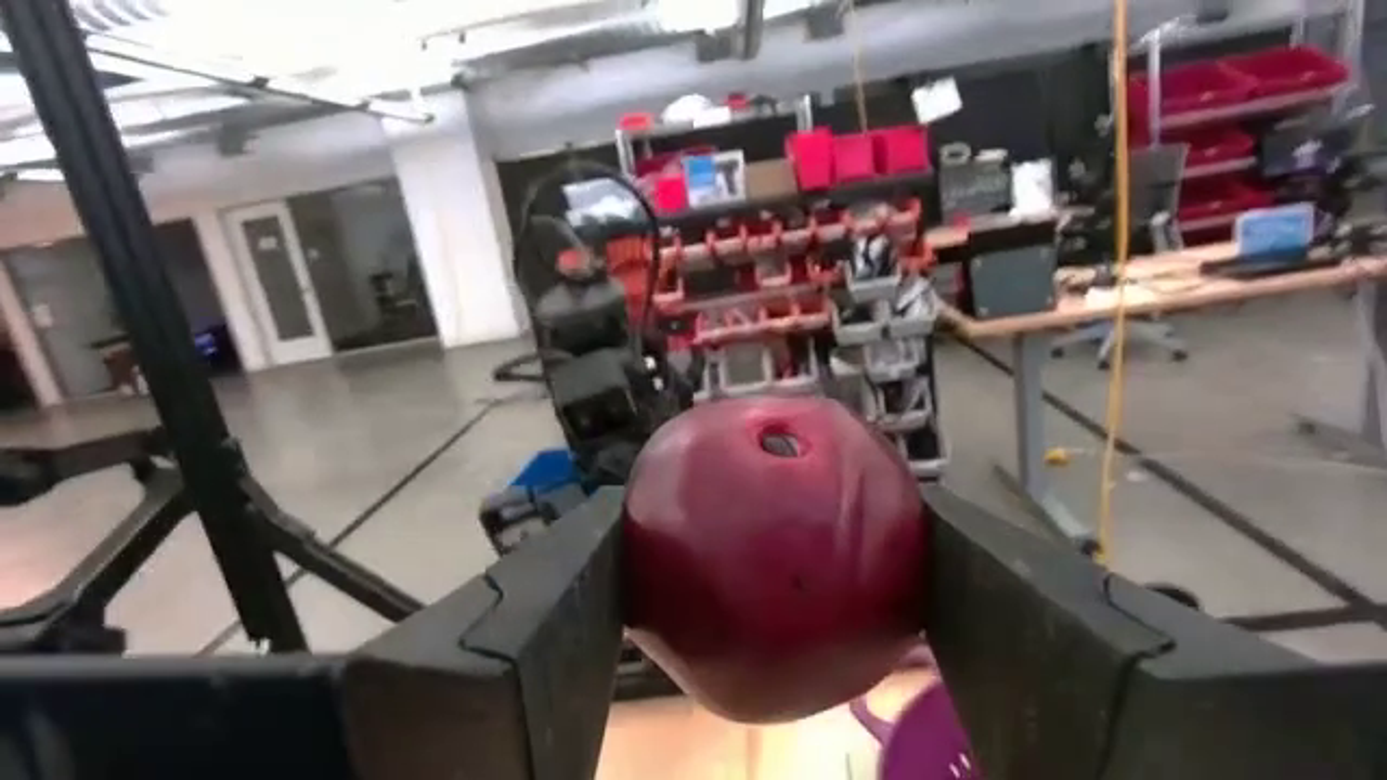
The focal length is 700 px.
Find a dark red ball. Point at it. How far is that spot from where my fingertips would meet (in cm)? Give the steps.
Where the fingertips would meet: pixel (764, 509), depth ~ 10.9 cm
Dark red ball: pixel (772, 564), depth ~ 9.2 cm
Forward = object depth - fingertip depth = 9.2 - 10.9 = -1.7 cm
Right of the fingertips ~ -0.1 cm
Down from the fingertips ~ 0.5 cm
Distance = sqrt(forward**2 + right**2 + down**2) = sqrt((-1.7)**2 + (-0.1)**2 + 0.5**2) = 1.8 cm
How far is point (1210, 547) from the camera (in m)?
2.137
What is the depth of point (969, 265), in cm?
208.1
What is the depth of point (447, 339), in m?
5.659
